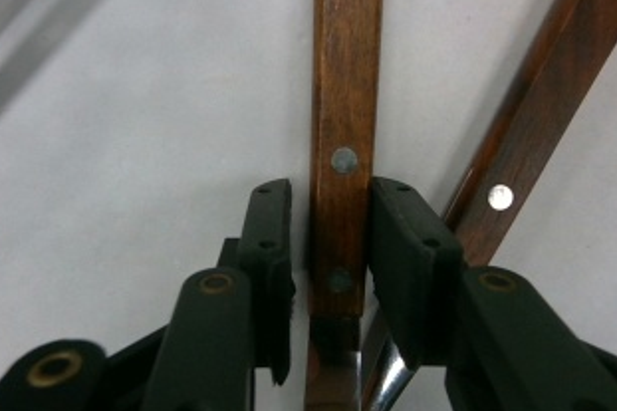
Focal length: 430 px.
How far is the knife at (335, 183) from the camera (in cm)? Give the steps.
True span ≈ 1.2 cm
Opposite edges: (313, 183), (370, 185)
Span in pixels = sqrt((370 - 313)^2 + (185 - 183)^2) = 57 px
Distance from the camera = focal length * true span / span in pixels = 430 * 1.2 / 57 = 9.1 cm
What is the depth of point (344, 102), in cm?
8.6
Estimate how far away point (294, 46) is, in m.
0.106
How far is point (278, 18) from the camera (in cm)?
10.5
